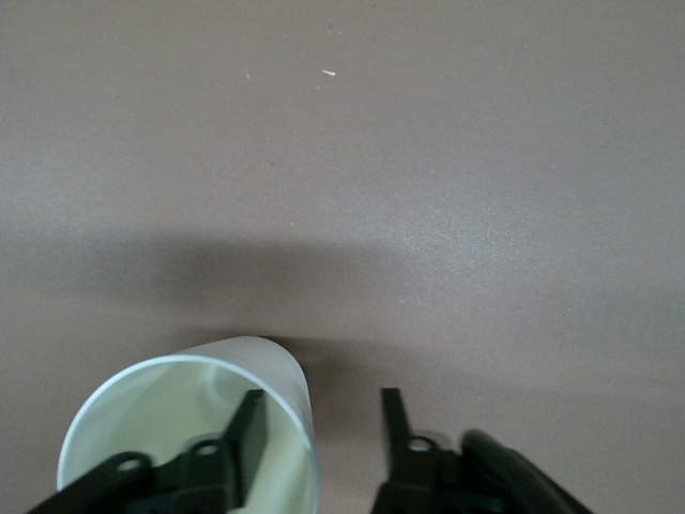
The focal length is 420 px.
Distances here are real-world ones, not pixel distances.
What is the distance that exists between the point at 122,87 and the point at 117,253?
0.263 feet

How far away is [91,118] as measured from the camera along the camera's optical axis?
199 millimetres

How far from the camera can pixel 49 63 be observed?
198 millimetres

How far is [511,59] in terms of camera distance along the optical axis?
19.8 cm

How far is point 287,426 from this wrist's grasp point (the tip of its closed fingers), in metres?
0.04

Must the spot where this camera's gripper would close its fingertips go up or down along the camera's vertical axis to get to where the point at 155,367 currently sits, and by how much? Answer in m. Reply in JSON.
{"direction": "up", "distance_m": 0.025}

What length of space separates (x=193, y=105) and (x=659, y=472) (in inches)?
11.34

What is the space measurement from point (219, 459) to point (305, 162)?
0.440 feet

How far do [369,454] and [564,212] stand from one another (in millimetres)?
150

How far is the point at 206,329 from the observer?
199mm

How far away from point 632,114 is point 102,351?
11.09 inches

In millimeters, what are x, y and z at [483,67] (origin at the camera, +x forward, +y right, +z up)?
(198, 67, 92)

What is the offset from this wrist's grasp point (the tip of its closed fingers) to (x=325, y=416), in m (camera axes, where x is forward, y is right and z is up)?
(0.036, 0.002, -0.016)

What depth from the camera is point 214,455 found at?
113 millimetres

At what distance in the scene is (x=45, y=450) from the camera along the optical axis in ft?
0.65

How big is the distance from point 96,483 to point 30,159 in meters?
0.17

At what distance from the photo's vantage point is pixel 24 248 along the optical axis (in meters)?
0.20

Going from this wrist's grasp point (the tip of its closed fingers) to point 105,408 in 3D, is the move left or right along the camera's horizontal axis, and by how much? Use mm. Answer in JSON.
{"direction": "left", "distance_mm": 63}

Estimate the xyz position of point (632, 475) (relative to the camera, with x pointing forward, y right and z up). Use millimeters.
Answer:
(200, 140, -106)

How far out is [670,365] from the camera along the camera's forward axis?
0.656 ft

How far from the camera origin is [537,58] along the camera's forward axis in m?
0.20

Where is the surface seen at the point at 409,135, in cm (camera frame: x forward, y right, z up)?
(19.9, 3.1, 5.9)
